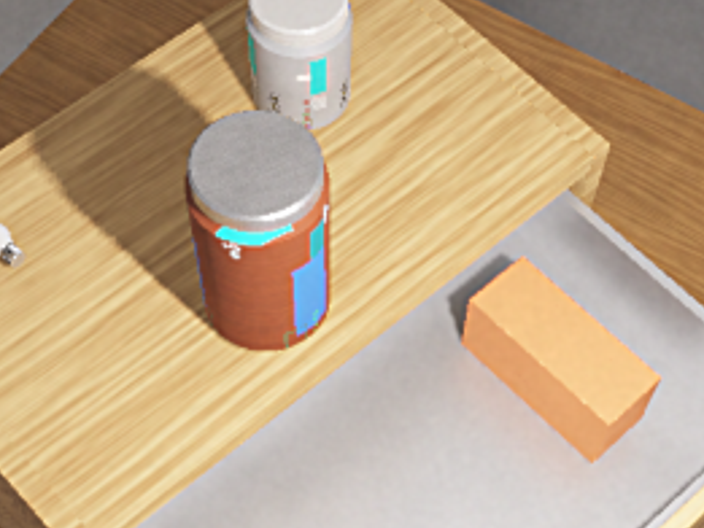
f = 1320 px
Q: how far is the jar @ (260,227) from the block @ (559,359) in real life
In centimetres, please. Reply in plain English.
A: roughly 27.5 cm
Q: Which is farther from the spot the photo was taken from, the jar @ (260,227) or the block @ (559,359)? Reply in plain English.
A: My answer is the block.
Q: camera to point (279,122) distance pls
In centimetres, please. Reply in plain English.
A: The depth is 75.4 cm.
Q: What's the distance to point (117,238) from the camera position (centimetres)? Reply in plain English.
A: 89.0 cm from the camera.
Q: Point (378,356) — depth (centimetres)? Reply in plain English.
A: I'd say 97.8 cm.
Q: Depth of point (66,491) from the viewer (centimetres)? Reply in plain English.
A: 79.3 cm from the camera.
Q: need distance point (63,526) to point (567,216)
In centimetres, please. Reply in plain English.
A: I get 42.4 cm.
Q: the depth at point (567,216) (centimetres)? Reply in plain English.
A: Point (567,216) sits about 96.7 cm away.
